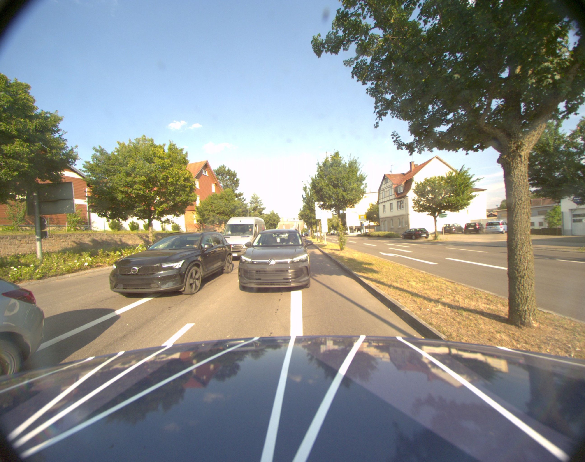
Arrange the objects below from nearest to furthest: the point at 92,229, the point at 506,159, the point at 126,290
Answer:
the point at 506,159 → the point at 126,290 → the point at 92,229

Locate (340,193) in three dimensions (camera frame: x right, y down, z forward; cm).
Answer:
(256, -220, 1128)

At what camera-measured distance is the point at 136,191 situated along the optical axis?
12972 millimetres

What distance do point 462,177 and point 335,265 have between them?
19.4 metres

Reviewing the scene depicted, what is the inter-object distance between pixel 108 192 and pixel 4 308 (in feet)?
45.9

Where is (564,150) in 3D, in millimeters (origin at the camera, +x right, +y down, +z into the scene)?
(14129, -4308, 10727)

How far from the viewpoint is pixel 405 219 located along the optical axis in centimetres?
3422

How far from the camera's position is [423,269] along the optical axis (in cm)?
805

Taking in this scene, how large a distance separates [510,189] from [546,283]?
5795mm

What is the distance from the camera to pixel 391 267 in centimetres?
797

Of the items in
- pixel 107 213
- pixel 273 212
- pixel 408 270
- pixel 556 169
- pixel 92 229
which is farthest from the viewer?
pixel 273 212

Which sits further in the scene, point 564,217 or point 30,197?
point 564,217

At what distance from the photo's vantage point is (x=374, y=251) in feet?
48.6

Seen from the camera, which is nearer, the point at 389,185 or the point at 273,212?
the point at 389,185

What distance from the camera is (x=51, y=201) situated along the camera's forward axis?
30.4 ft

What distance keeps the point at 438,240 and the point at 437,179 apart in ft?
21.0

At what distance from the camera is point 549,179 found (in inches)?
466

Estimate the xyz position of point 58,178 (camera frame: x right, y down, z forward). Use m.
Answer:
(-10.21, -2.37, 8.91)

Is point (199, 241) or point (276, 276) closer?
point (276, 276)

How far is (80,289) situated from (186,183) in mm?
10754

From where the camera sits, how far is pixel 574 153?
10.9 meters

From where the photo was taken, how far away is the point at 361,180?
1310cm

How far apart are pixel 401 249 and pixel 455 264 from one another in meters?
7.14
